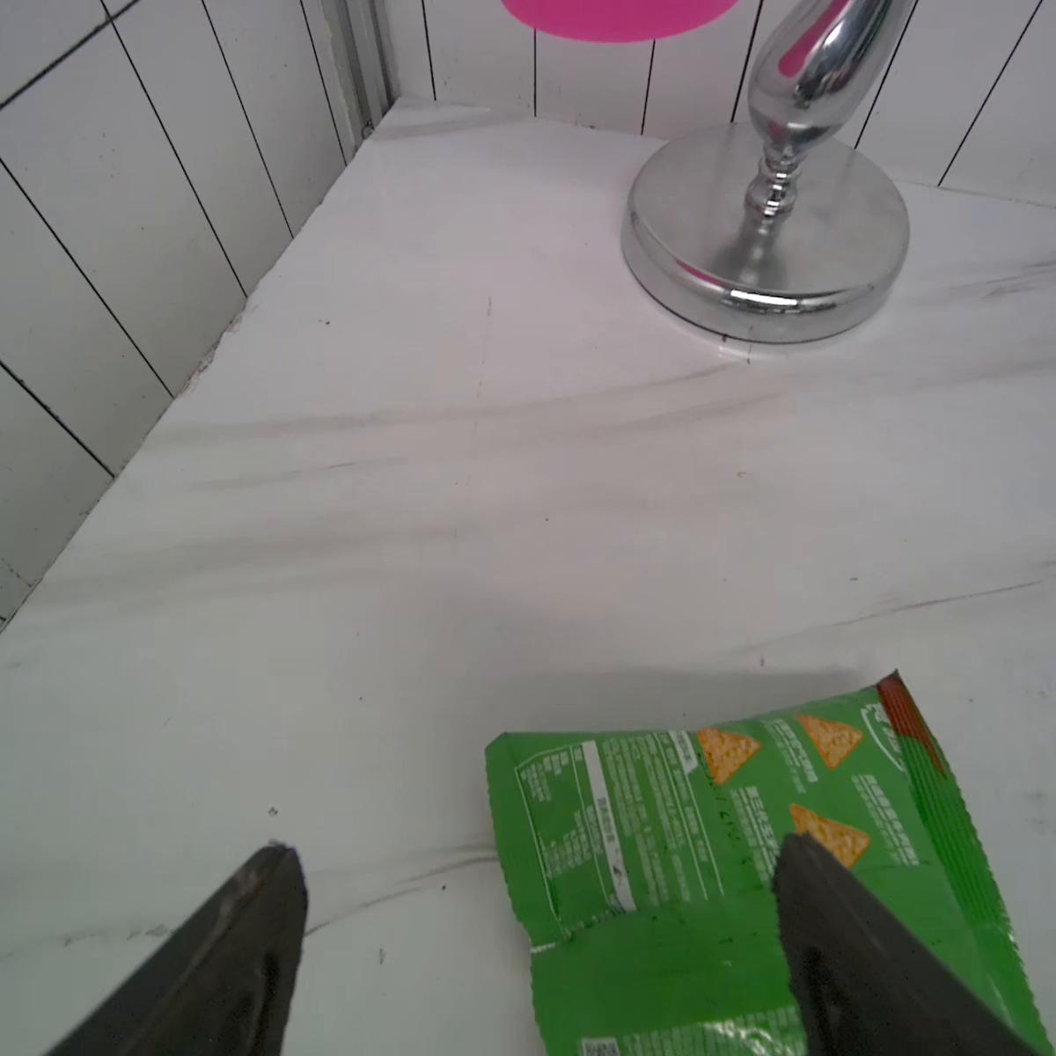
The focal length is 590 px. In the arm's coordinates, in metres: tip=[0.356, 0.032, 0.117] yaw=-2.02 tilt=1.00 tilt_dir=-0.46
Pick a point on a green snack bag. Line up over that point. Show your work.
Green snack bag: pixel (642, 826)
Going straight down, the gripper lands at: (505, 877)
Error right in the image ~ 0.036 m
Error up in the image ~ 0.011 m
Image right, in the arm's axes = (cos(yaw), sin(yaw)) = (cos(-2.02), sin(-2.02)) = (-0.434, -0.901)
Image up, in the arm's axes = (-sin(yaw), cos(yaw)) = (0.901, -0.434)
Move = error right * image right + error up * image up = 0.036 * (-0.434, -0.901) + 0.011 * (0.901, -0.434) = (-0.006, -0.037) m
Target = tip + move = (0.356, 0.032) + (-0.006, -0.037) = (0.350, -0.005) m
Length of the move = sqrt((-0.006)**2 + (-0.037)**2) = 0.037 m
Lined up before the move (within 0.02 m)? 0.037 >= 0.02, so no
